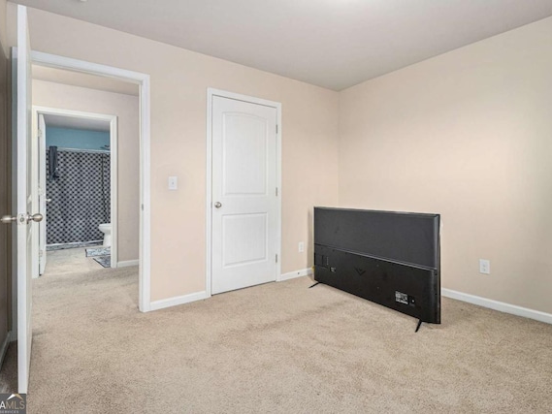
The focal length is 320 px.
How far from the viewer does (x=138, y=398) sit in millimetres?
1595

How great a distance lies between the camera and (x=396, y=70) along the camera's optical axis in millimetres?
3481

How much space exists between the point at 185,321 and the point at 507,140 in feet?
9.95

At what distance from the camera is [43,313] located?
2678 millimetres

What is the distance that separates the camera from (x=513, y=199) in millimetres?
2656

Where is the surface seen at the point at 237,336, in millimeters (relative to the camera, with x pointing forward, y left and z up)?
(2276, 276, -921)

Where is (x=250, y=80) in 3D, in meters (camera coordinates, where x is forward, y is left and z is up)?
(3.40, 0.27, 1.33)

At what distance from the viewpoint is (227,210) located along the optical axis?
3.29m

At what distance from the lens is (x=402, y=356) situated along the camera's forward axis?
201cm

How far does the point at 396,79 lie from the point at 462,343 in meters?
2.67

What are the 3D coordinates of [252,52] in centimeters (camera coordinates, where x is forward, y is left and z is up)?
(302, 22, 145)

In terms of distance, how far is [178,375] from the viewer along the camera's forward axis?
70.7 inches

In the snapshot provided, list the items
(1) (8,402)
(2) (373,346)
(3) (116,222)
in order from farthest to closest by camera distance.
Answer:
1. (3) (116,222)
2. (2) (373,346)
3. (1) (8,402)

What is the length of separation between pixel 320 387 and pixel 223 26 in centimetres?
261

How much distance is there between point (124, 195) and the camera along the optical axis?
4482 millimetres

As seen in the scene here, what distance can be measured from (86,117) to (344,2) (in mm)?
3531

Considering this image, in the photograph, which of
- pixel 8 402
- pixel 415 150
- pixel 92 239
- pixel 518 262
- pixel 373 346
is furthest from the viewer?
pixel 92 239

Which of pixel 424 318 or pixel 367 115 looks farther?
pixel 367 115

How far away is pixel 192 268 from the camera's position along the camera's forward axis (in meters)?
3.06

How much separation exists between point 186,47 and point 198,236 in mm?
1741

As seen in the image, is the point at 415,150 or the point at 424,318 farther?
the point at 415,150

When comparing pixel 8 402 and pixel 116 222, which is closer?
pixel 8 402

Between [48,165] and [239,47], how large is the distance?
5.12 metres
